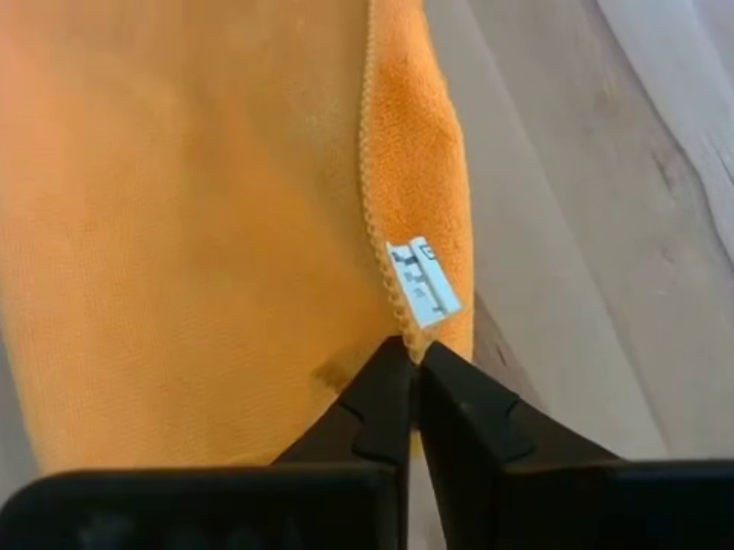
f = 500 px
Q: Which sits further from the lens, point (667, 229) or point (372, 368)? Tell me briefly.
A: Probably point (667, 229).
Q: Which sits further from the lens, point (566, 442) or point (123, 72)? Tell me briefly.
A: Probably point (123, 72).
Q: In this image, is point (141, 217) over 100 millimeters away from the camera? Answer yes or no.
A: Yes.
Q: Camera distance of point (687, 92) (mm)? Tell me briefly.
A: Looks like 201 millimeters.
